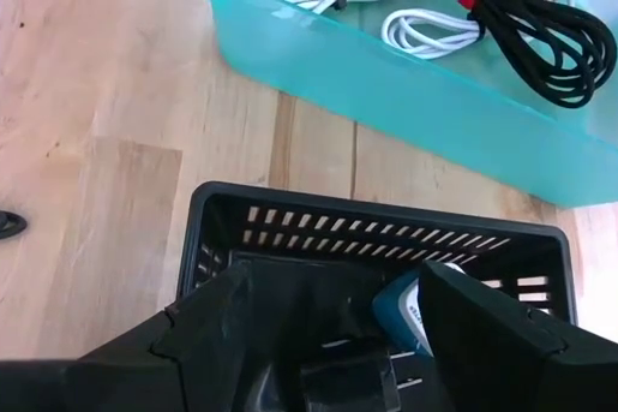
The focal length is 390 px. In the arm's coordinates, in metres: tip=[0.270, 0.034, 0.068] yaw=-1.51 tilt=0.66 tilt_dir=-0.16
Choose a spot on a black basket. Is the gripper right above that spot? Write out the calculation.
Black basket: pixel (381, 228)
Spot straight below the gripper: (299, 300)
Error right in the picture ≈ 0.027 m
Error up in the picture ≈ 0.026 m
Picture right, in the arm's axes = (cos(yaw), sin(yaw)) = (cos(-1.51), sin(-1.51)) = (0.061, -0.998)
Picture up, in the arm's axes = (-sin(yaw), cos(yaw)) = (0.998, 0.061)
Move = error right × picture right + error up × picture up = 0.027 × (0.061, -0.998) + 0.026 × (0.998, 0.061) = (0.028, -0.025) m
Target = tip + move = (0.270, 0.034) + (0.028, -0.025) = (0.298, 0.009) m
Distance to move = √(0.028² + (-0.025)²) = 0.038 m
Lined up (within 0.02 m)? 0.038 ≥ 0.02, so no
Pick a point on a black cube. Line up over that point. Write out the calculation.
Black cube: pixel (352, 384)
Spot straight below the gripper: (299, 300)
Error right in the picture ≈ 0.017 m
Error up in the picture ≈ -0.033 m
Picture right, in the arm's axes = (cos(yaw), sin(yaw)) = (cos(-1.51), sin(-1.51)) = (0.061, -0.998)
Picture up, in the arm's axes = (-sin(yaw), cos(yaw)) = (0.998, 0.061)
Move = error right × picture right + error up × picture up = 0.017 × (0.061, -0.998) + (-0.033) × (0.998, 0.061) = (-0.032, -0.019) m
Target = tip + move = (0.270, 0.034) + (-0.032, -0.019) = (0.238, 0.015) m
Distance to move = √((-0.032)² + (-0.019)²) = 0.037 m
Already lined up (within 0.02 m)? 0.037 ≥ 0.02, so no
